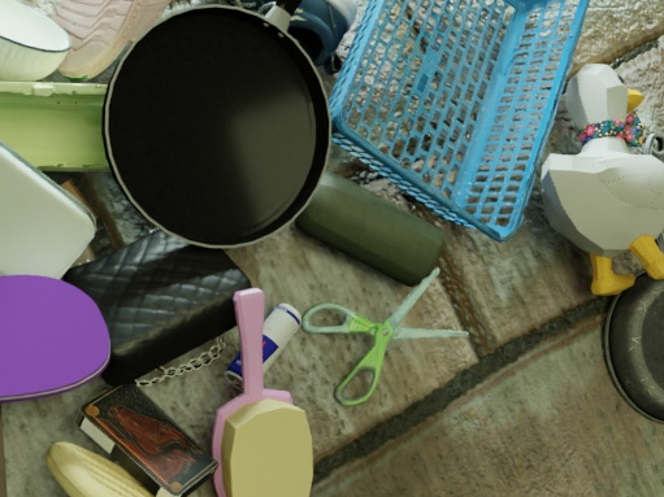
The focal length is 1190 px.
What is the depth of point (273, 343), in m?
1.169
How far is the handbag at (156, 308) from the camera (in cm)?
113.2
